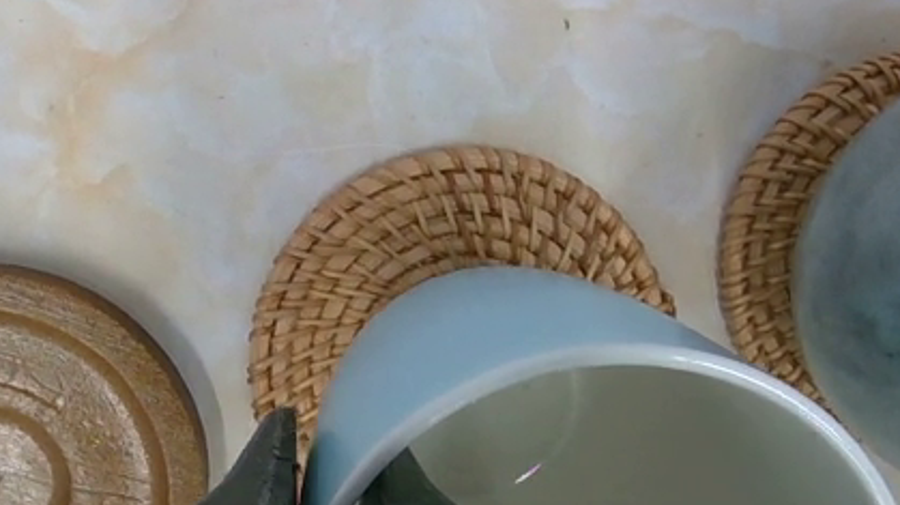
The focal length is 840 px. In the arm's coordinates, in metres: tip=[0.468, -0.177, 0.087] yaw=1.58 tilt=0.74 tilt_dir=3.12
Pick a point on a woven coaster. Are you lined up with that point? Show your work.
Woven coaster: at (434, 211)
Going straight down, the gripper lands at: (334, 438)
Offset right in the picture ≈ 0.025 m
Offset up in the picture ≈ 0.040 m
Picture right, in the arm's axes = (cos(yaw), sin(yaw)) = (cos(1.58), sin(1.58)) = (-0.009, 1.000)
Picture up, in the arm's axes = (-sin(yaw), cos(yaw)) = (-1.000, -0.009)
Move = offset right × picture right + offset up × picture up = 0.025 × (-0.009, 1.000) + 0.040 × (-1.000, -0.009) = (-0.040, 0.025) m
New position = tip + move = (0.468, -0.177) + (-0.040, 0.025) = (0.428, -0.152) m
Distance to move = √((-0.040)² + 0.025²) = 0.047 m
Lined up (within 0.02 m)? 0.047 ≥ 0.02, so no
